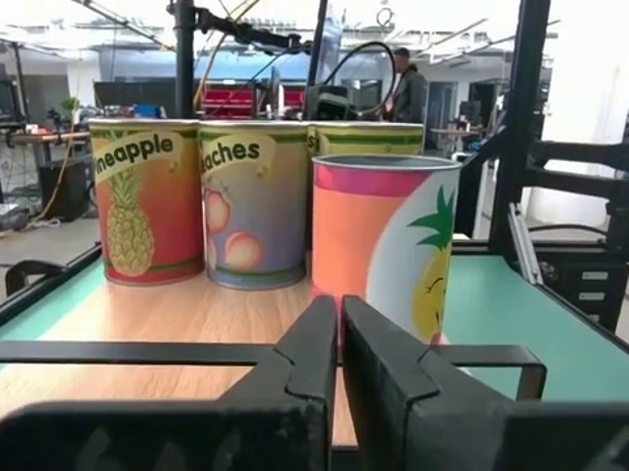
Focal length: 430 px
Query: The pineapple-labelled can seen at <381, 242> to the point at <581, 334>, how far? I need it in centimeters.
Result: 46.7 cm
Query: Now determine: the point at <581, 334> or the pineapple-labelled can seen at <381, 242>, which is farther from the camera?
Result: the point at <581, 334>
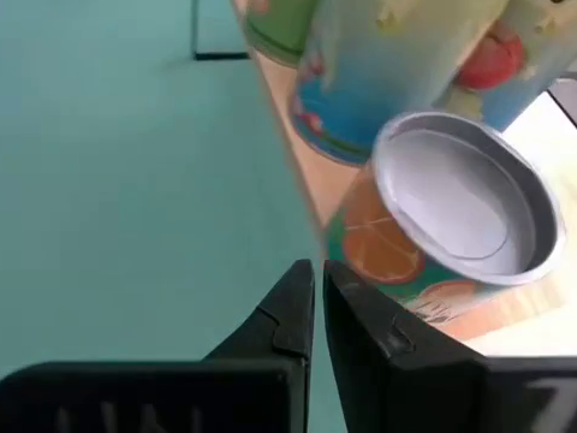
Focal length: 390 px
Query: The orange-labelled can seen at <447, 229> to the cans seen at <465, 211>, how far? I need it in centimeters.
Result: 1.1 cm
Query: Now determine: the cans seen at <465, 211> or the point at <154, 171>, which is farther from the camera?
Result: the point at <154, 171>
